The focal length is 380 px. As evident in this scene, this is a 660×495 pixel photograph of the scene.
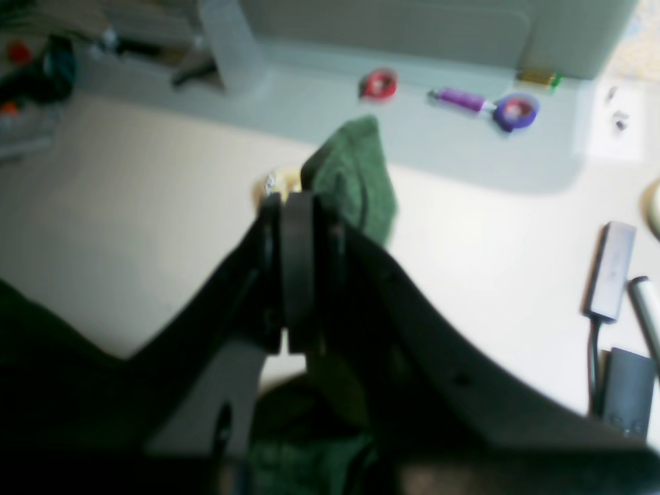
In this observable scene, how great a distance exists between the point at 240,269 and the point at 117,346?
46.3 centimetres

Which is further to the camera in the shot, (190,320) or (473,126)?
(473,126)

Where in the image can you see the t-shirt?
(353, 171)

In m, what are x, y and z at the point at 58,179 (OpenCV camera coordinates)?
(-0.446, -0.111, 0.594)

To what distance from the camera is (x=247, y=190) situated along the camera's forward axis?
1.772 feet

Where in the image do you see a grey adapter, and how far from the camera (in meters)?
(610, 272), 0.422 meters

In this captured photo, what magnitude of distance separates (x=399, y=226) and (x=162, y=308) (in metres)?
0.321

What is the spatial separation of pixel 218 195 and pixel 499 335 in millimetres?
406

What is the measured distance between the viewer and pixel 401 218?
19.29 inches

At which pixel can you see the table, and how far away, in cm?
[111,205], 55.8 cm

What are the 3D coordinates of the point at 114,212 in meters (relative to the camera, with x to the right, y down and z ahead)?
(-0.326, -0.053, 0.553)

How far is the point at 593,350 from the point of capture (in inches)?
15.63

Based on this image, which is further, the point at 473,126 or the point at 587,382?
the point at 473,126

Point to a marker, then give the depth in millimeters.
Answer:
(659,348), 384 millimeters

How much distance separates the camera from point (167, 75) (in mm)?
675

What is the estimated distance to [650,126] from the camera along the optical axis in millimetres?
512

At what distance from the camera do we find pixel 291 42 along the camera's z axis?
65.9cm

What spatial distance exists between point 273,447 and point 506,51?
60.6 centimetres

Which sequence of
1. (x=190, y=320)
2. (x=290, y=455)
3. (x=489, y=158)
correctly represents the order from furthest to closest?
(x=489, y=158)
(x=290, y=455)
(x=190, y=320)

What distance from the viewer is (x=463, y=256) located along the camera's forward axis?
459 millimetres

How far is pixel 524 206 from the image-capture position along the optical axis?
47.8 cm
